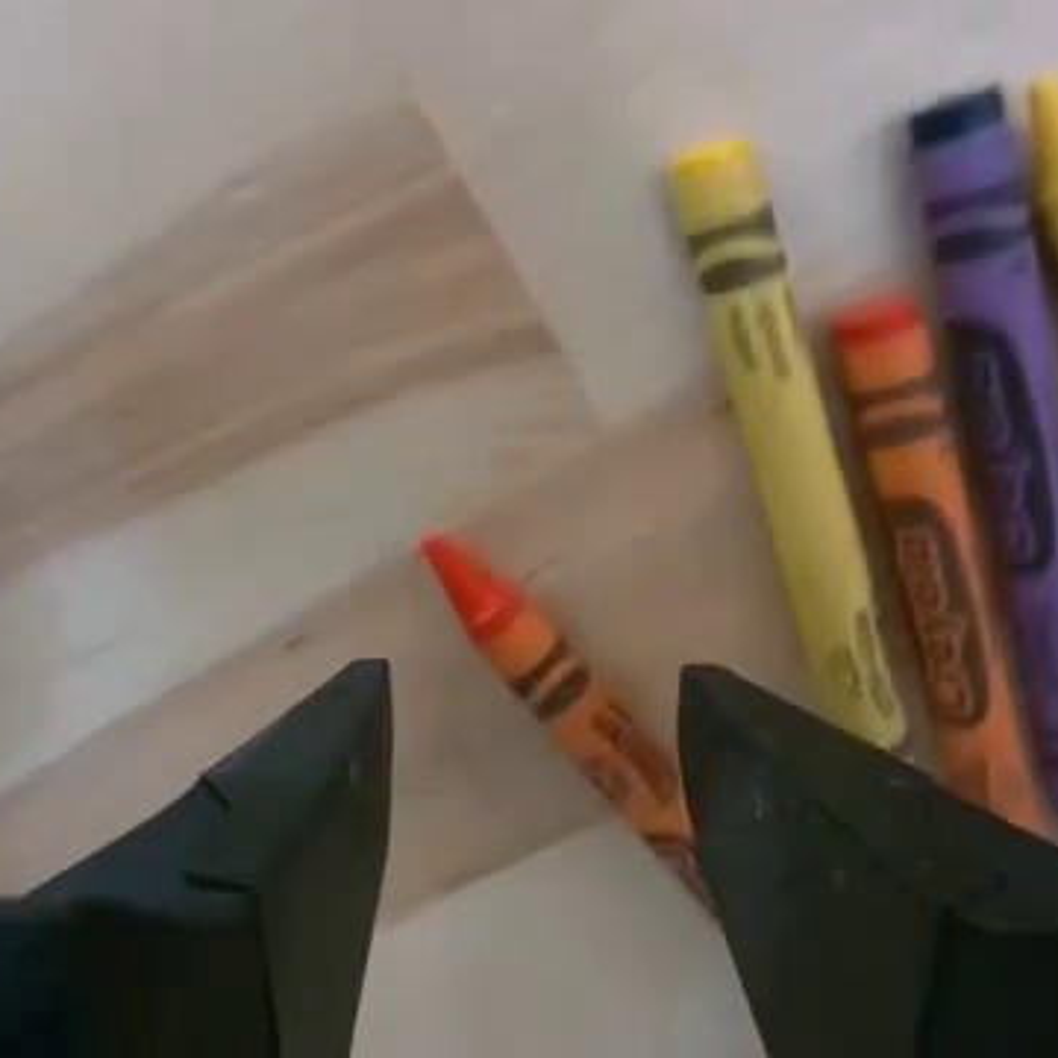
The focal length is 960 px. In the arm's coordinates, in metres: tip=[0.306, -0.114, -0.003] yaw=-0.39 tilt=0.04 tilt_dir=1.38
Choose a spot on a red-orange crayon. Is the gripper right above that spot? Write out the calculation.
Red-orange crayon: at (518, 662)
Going straight down, the gripper lands at: (539, 698)
Offset right in the image ≈ -0.003 m
Offset up in the image ≈ 0.004 m
Image right, in the arm's axes = (cos(yaw), sin(yaw)) = (cos(-0.39), sin(-0.39)) = (0.925, -0.380)
Image up, in the arm's axes = (-sin(yaw), cos(yaw)) = (0.380, 0.925)
Move = offset right * image right + offset up * image up = -0.003 * (0.925, -0.380) + 0.004 * (0.380, 0.925) = (-0.001, 0.005) m
Goal = tip + move = (0.306, -0.114) + (-0.001, 0.005) = (0.305, -0.109) m
Distance to move = sqrt((-0.001)^2 + 0.005^2) = 0.005 m
Lined up (within 0.02 m)? 0.005 < 0.02, so yes
